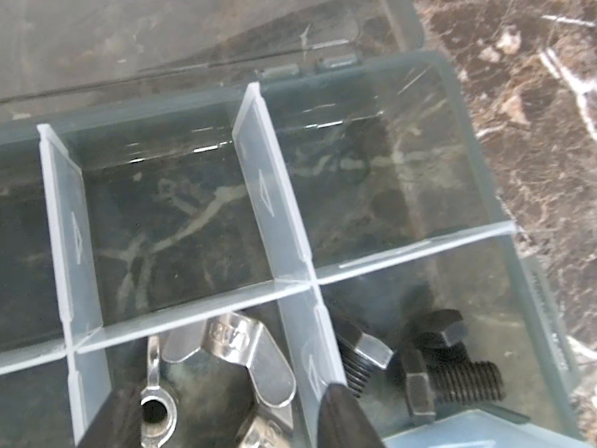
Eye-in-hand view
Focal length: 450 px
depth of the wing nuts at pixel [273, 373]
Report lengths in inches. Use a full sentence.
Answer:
The estimated depth of the wing nuts at pixel [273, 373] from the camera is 7.0 inches.
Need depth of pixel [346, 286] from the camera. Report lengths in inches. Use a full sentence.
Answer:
Relative to the camera, pixel [346, 286] sits at a depth of 8.0 inches.
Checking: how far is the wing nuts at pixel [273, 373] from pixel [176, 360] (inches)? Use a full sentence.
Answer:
The segment joining the wing nuts at pixel [273, 373] and pixel [176, 360] has a length of 1.5 inches.
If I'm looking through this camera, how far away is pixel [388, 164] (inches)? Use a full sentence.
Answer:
Pixel [388, 164] sits 8.5 inches from the camera.
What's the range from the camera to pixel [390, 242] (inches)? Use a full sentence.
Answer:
The picture puts pixel [390, 242] at a depth of 8.3 inches.
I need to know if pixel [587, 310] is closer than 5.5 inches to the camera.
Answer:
No
